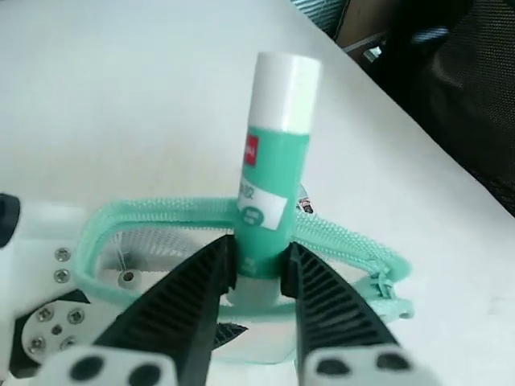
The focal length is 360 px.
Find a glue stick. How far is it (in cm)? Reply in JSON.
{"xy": [285, 88], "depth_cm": 11.5}
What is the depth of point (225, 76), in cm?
38.4
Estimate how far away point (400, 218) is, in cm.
36.5
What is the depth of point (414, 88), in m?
0.475
